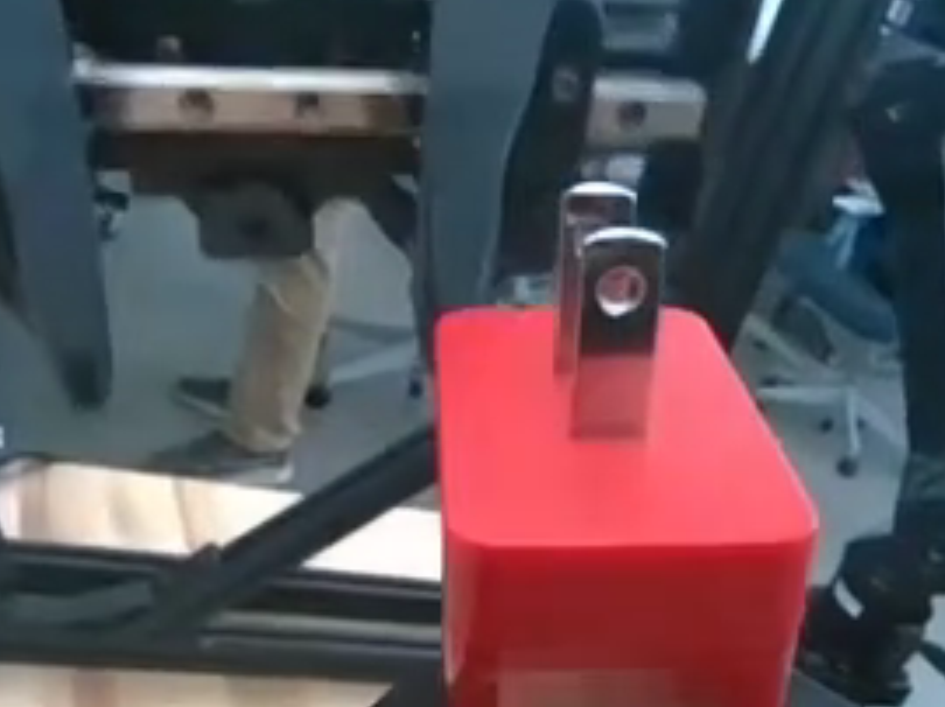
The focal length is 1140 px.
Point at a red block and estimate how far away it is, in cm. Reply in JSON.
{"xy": [624, 544], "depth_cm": 8.2}
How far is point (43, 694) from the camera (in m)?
0.518
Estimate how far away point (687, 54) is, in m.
0.217
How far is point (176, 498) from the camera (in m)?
0.687
